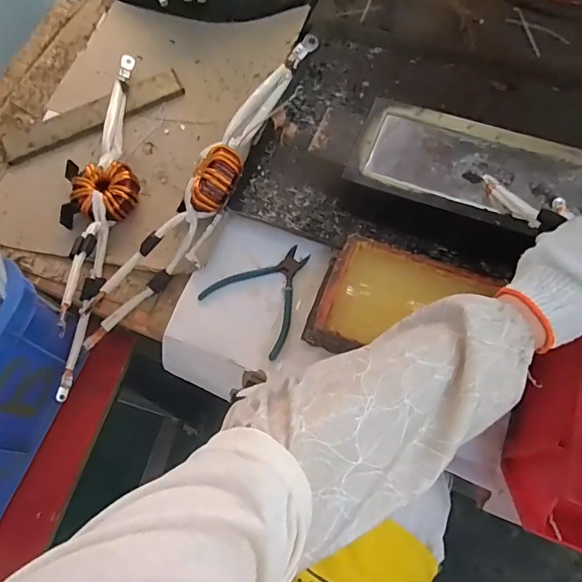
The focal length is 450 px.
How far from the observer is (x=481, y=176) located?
549mm

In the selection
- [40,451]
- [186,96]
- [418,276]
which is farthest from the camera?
[186,96]

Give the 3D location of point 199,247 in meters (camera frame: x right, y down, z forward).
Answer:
(-0.123, -0.058, 0.589)

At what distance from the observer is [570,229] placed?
410mm

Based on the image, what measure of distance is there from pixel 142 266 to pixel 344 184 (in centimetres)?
30.9

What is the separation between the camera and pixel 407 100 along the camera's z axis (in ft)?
2.32

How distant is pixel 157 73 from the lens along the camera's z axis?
76.4 centimetres

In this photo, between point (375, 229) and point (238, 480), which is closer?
point (238, 480)

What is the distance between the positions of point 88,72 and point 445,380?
804 millimetres

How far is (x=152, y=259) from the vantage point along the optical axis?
24.86 inches

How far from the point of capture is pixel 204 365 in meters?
0.55

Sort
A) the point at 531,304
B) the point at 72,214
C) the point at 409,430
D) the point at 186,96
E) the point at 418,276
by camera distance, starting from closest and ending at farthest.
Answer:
the point at 409,430 → the point at 531,304 → the point at 418,276 → the point at 72,214 → the point at 186,96

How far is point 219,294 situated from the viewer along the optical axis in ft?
1.90

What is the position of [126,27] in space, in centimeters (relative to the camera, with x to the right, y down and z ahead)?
(-30.7, -49.0, 81.6)

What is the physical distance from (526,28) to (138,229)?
0.73 m

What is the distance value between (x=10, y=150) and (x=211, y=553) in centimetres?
74.6

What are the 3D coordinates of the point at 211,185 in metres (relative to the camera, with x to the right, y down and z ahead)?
(-0.104, -0.137, 0.575)

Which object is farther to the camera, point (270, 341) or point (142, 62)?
point (142, 62)

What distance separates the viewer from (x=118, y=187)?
0.63 m

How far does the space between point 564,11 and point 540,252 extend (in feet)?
2.21

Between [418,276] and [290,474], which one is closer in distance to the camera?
[290,474]

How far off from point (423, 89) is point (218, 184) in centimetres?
37.7

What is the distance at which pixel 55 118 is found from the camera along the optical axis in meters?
0.73
